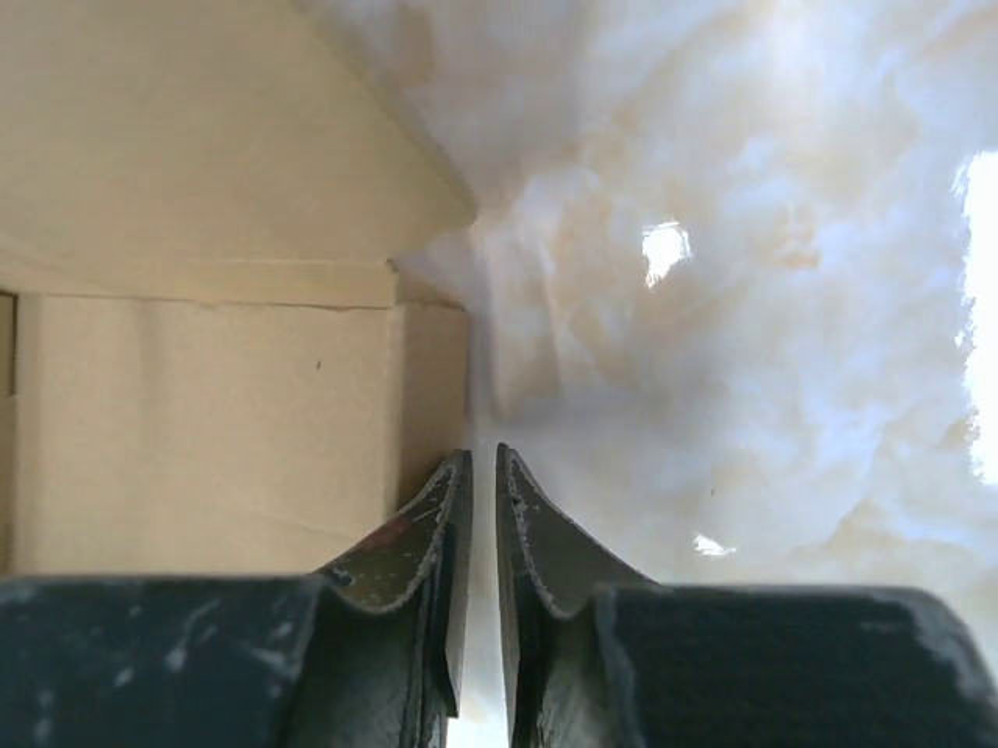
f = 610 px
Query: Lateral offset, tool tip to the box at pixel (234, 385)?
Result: 7.7 centimeters to the left
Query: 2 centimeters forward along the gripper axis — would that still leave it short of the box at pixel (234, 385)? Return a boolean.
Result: true
